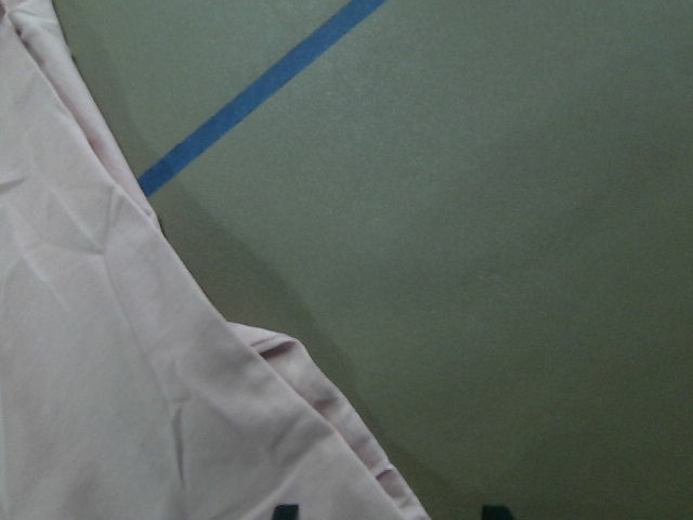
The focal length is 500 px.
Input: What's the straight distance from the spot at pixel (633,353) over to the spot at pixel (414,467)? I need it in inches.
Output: 3.0 inches
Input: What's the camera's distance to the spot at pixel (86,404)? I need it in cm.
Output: 18.4 centimetres
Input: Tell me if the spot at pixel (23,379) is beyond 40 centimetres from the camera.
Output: nope
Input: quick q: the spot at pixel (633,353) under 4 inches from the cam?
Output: nope
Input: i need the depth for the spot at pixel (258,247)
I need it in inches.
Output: 7.3 inches
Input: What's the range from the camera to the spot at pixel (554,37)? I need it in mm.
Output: 179 millimetres
